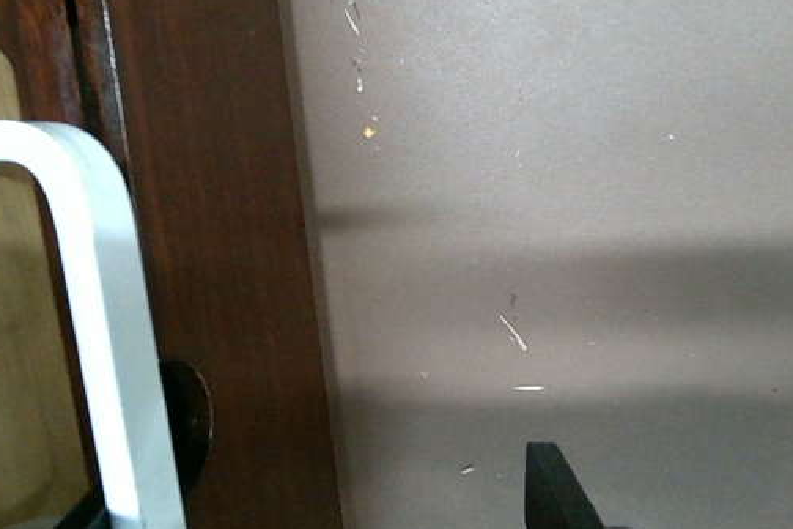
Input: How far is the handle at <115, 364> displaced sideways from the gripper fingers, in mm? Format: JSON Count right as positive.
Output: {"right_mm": -40}
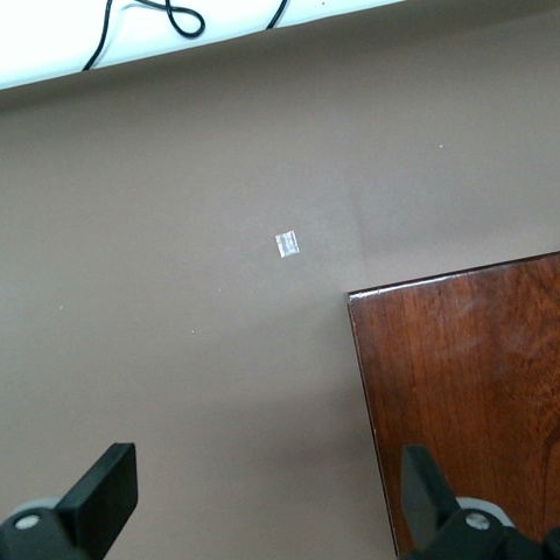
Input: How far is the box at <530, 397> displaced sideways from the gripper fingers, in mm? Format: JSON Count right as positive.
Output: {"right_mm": 190}
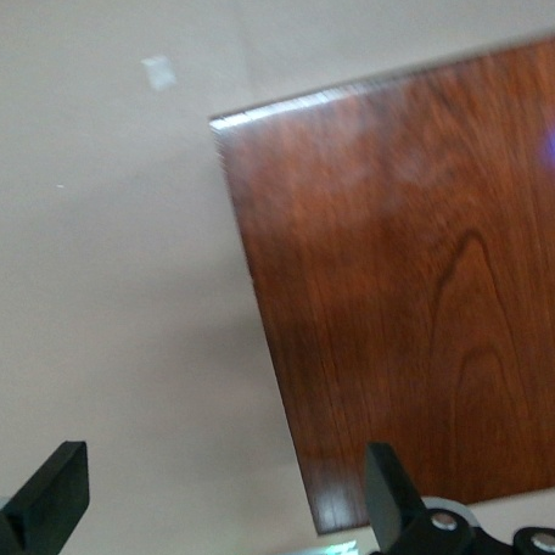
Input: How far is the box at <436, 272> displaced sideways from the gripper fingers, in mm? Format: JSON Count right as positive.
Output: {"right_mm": 137}
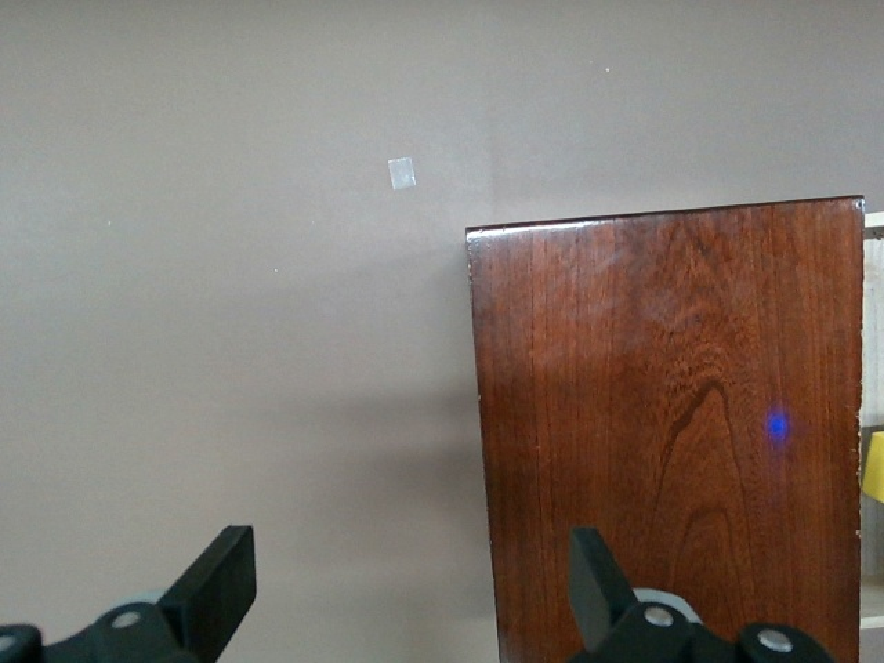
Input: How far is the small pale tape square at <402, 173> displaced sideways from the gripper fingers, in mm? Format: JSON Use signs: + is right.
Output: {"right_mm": -35}
